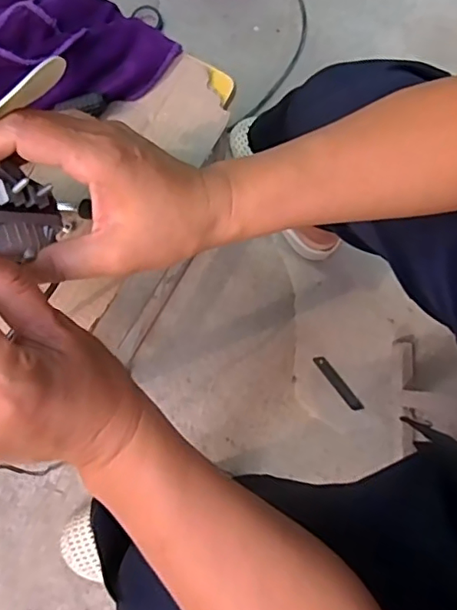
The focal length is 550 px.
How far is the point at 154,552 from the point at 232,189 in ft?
0.655

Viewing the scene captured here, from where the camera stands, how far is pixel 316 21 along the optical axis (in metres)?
0.901

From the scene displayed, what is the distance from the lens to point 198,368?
864 millimetres

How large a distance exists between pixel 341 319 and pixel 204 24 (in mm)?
568

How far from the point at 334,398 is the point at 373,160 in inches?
23.15

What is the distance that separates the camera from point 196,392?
33.80 inches

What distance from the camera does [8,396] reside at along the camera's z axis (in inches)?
9.41

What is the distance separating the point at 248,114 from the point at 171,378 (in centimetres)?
44.8

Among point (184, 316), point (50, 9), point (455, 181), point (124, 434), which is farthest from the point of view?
point (184, 316)

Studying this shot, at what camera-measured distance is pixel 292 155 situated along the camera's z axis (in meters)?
0.330

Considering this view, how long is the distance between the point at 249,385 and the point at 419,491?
41.5 cm

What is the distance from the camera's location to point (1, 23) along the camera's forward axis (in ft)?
1.290

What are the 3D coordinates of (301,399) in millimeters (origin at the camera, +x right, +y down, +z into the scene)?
(108, 137, 857)

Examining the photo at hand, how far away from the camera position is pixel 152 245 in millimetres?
295

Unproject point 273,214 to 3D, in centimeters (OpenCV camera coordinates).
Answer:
(2.6, -5.3, 31.8)

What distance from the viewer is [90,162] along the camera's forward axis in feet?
0.883

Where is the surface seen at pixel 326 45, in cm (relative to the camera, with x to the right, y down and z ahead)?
(16.7, -44.5, 90.3)

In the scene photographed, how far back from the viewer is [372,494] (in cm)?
46.7

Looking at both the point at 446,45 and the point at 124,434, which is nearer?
the point at 124,434

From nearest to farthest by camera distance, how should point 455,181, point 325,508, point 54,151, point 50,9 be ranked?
1. point 54,151
2. point 455,181
3. point 50,9
4. point 325,508

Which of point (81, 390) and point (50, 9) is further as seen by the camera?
point (50, 9)

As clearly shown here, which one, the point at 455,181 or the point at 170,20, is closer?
the point at 455,181

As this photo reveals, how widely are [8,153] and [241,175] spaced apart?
0.423ft
